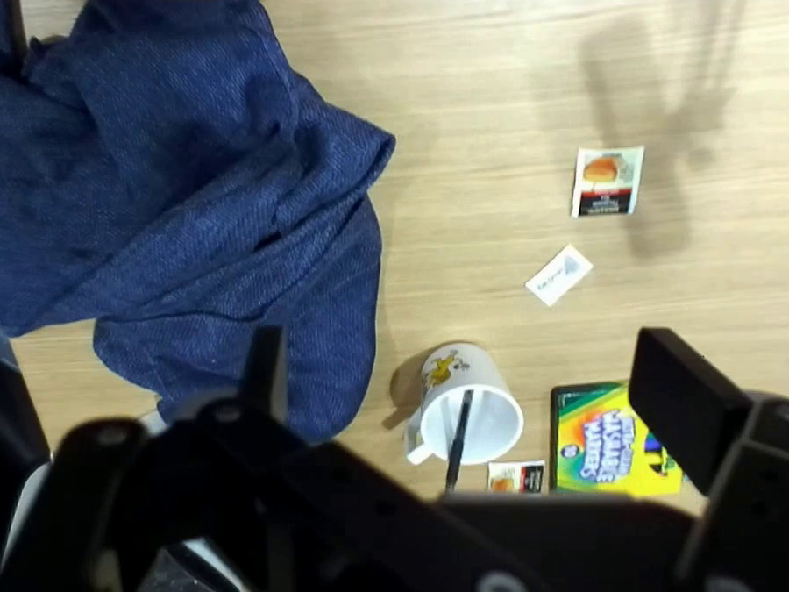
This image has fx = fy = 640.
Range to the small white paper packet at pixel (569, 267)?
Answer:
61.9 cm.
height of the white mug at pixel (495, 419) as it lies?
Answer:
9.9 cm.
